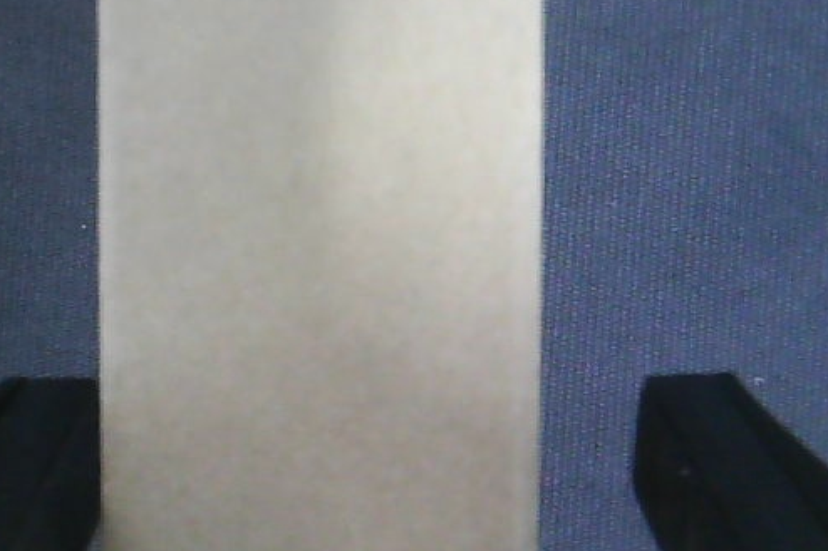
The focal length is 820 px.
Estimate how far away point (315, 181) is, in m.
0.09
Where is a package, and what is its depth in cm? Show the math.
Pixel: (319, 231)
Edge pixels: (99, 229), (540, 229)
Size in the image = 540 - 99 = 441 px
Physical size ~ 5.0 cm
Distance from the camera = focal length * physical size / size in the image = 820 * 5.0 / 441 = 9.3 cm
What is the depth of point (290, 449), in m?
0.09
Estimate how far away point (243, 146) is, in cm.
9.3
